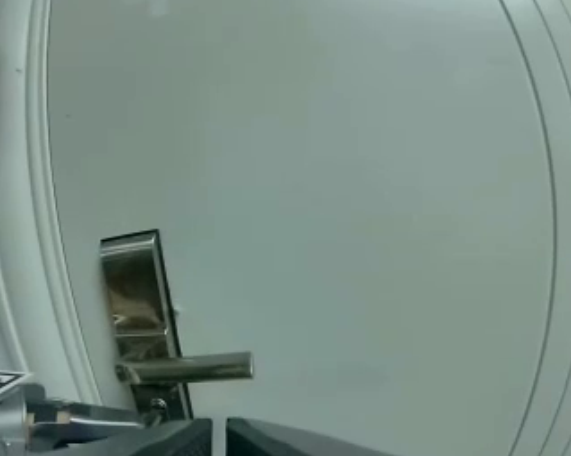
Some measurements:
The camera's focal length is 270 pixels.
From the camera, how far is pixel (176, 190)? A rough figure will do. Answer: 25 centimetres
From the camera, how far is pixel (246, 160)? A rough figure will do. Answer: 26 centimetres
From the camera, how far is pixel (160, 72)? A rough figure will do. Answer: 26 centimetres
